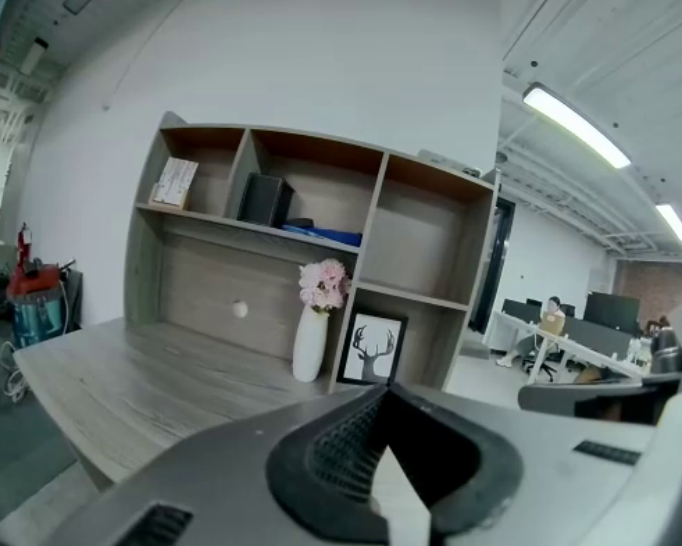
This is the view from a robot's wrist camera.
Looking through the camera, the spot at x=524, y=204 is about 267.6 centimetres away.
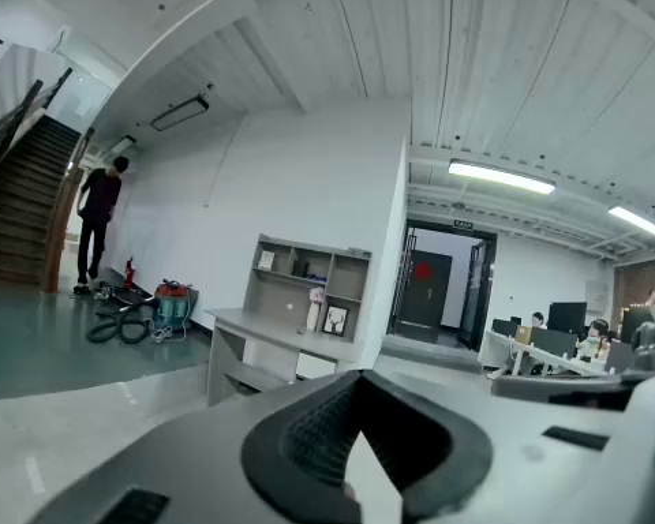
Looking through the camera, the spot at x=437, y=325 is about 392.0 centimetres away.
